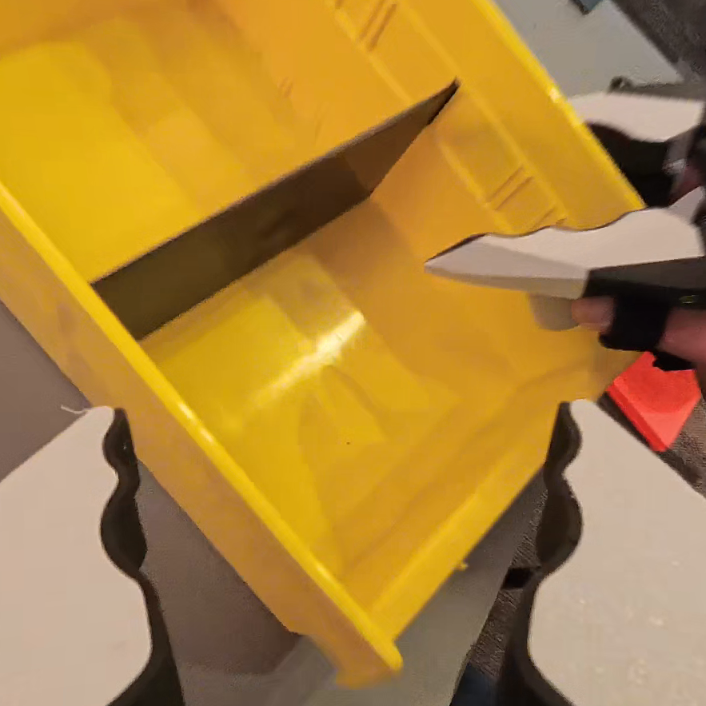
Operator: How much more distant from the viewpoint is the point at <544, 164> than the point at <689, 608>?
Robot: 22.1 cm
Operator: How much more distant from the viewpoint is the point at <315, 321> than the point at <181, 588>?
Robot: 7.6 cm
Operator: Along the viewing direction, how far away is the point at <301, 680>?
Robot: 24.1 cm
